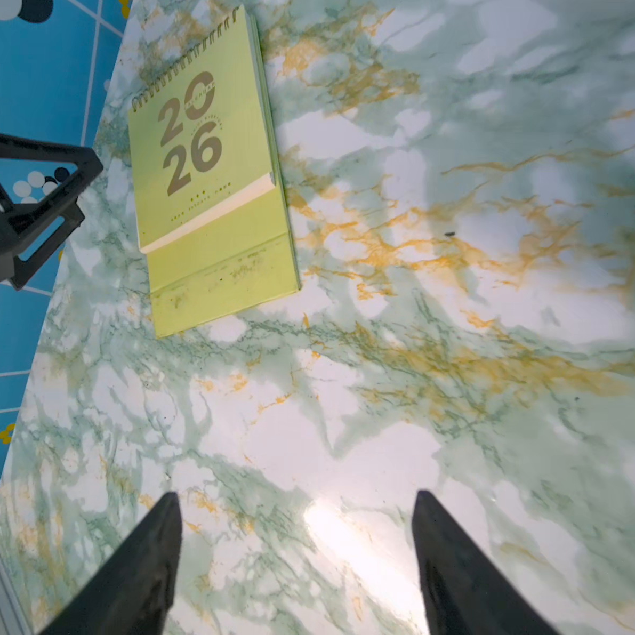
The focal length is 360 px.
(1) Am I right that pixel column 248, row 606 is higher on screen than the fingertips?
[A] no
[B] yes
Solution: A
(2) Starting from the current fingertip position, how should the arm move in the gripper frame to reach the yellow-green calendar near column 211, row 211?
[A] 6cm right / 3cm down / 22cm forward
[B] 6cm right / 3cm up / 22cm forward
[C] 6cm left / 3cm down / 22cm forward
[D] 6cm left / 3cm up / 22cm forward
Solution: D
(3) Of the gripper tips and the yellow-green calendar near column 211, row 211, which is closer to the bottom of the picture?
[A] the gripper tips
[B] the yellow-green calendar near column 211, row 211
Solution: A
